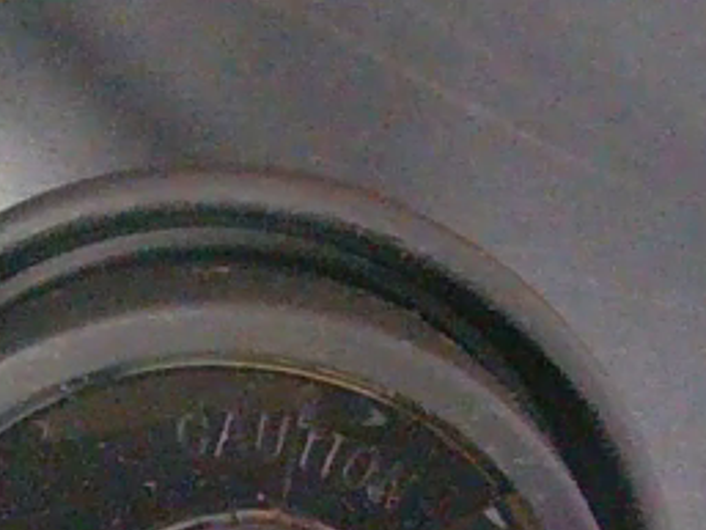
lens-to-point x=407, y=361 distance:
85mm
3D distance between point x=135, y=160 and point x=407, y=361:
124mm
camera-to-point x=666, y=484 distance:
228mm
farthest of point x=135, y=160 and point x=383, y=374:
Point x=135, y=160
point x=251, y=48 z distance from camera:
200mm
Distance (point x=251, y=48, point x=591, y=67):
65mm
point x=317, y=102 z distance from camera:
203mm
Euclidean distance point x=317, y=102 to point x=383, y=374:
125mm
